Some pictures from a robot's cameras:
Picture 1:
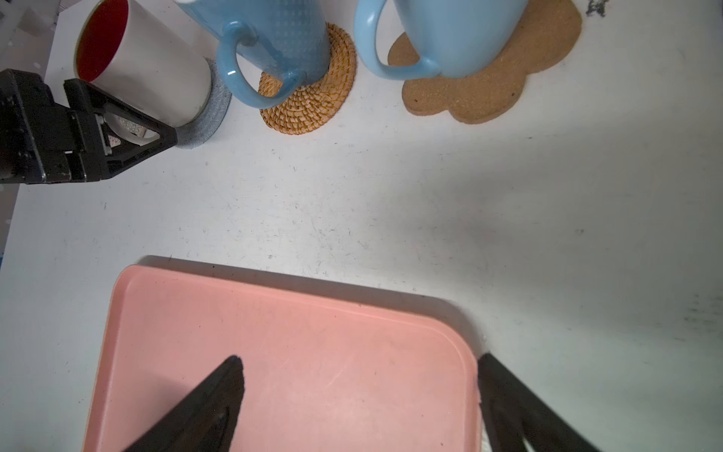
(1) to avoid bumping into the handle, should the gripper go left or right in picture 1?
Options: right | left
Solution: right
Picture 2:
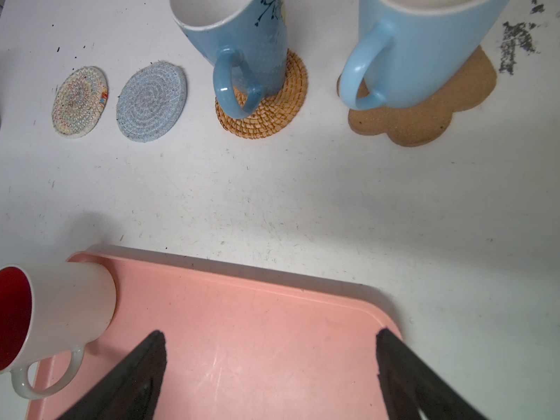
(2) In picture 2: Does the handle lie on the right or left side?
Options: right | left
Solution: left
